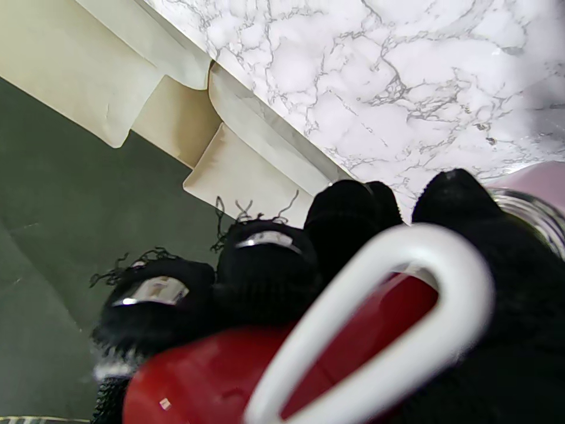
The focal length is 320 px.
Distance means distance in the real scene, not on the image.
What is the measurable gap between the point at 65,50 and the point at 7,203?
225 mm

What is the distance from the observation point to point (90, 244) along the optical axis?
53.1 centimetres

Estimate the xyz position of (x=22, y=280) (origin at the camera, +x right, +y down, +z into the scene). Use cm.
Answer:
(-37.2, 9.8, 47.8)

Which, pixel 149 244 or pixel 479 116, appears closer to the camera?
pixel 479 116

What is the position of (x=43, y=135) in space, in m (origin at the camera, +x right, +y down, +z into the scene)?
(-0.335, -0.107, 0.471)

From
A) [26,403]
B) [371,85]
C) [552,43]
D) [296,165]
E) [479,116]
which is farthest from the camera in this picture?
[296,165]

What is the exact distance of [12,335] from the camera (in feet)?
1.575

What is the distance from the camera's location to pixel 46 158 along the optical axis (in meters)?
0.476

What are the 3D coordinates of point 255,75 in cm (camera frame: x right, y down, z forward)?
(-3.7, -18.9, 45.0)

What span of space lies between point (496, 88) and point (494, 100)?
0.017 metres

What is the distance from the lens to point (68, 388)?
54.7 cm

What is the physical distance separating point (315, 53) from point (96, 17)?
13.68 inches

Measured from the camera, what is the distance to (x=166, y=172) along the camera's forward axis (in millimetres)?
589

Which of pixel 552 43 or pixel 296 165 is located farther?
pixel 296 165

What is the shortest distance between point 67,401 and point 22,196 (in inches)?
13.70

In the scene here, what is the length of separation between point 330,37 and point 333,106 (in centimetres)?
11.4

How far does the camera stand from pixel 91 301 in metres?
0.547

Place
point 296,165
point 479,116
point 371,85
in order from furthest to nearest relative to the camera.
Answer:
point 296,165
point 371,85
point 479,116

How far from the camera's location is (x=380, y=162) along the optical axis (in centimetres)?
50.7

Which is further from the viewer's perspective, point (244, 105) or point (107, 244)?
point (244, 105)

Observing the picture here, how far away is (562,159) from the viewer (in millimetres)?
310

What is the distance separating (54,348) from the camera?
0.520m

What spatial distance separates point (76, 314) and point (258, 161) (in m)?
0.420
